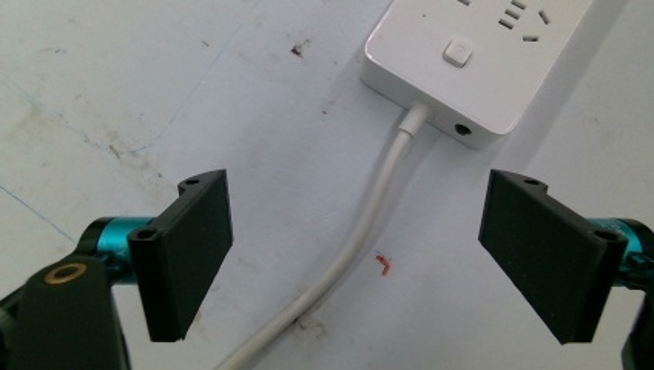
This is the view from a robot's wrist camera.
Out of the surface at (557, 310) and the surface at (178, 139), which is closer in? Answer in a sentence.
For the surface at (557, 310) versus the surface at (178, 139), closer to the camera is the surface at (557, 310).
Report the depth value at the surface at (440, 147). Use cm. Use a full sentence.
The distance from the camera to the surface at (440, 147) comes out to 19.2 cm.
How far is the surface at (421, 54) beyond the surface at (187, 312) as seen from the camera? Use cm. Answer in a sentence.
The depth of the surface at (421, 54) exceeds that of the surface at (187, 312) by 9.3 cm.
